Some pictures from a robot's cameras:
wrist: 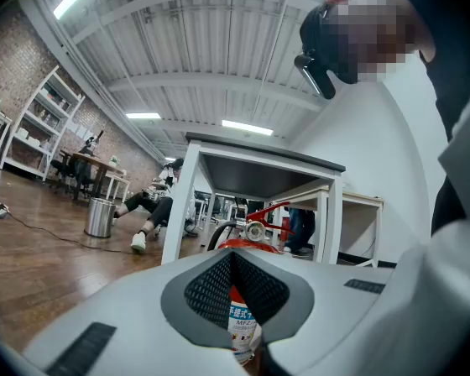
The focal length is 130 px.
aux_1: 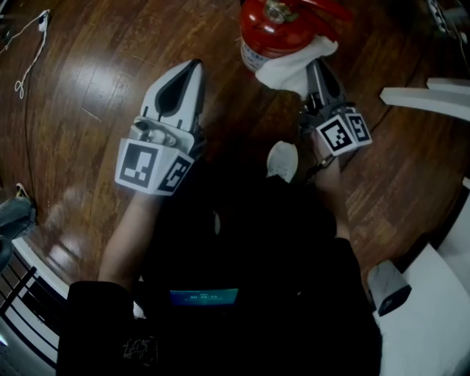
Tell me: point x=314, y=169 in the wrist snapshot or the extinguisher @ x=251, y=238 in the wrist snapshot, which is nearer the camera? the extinguisher @ x=251, y=238 in the wrist snapshot
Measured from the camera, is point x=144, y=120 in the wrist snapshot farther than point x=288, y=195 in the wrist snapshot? yes
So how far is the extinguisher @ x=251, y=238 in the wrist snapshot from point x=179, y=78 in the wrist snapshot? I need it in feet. 10.1 feet
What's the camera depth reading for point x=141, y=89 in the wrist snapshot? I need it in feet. 7.6 feet
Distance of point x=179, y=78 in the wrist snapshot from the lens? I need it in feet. 6.3 feet
